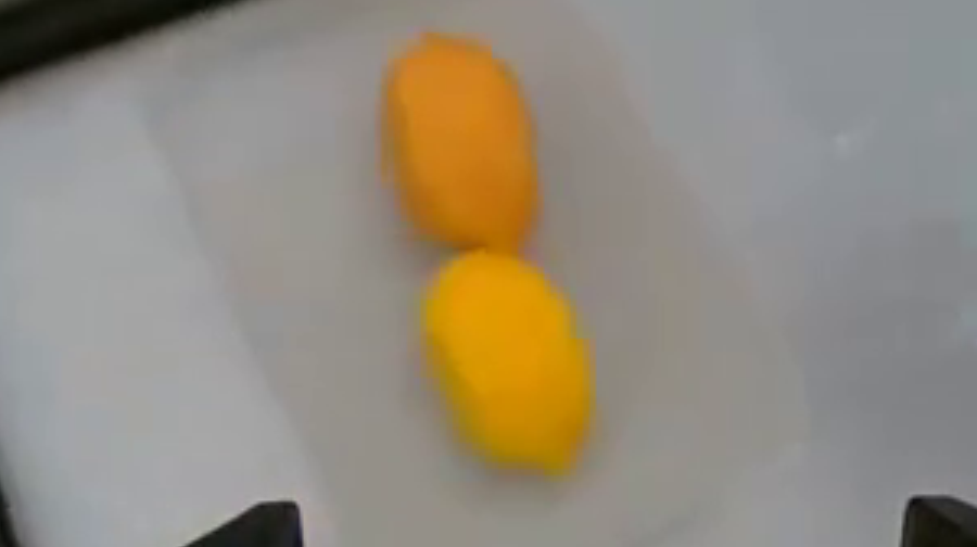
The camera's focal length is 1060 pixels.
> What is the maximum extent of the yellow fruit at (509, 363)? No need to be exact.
It's 0.07 metres long.
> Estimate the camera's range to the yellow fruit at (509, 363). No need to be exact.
Roughly 0.30 metres from the viewpoint.
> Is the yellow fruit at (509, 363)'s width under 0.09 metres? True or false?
true
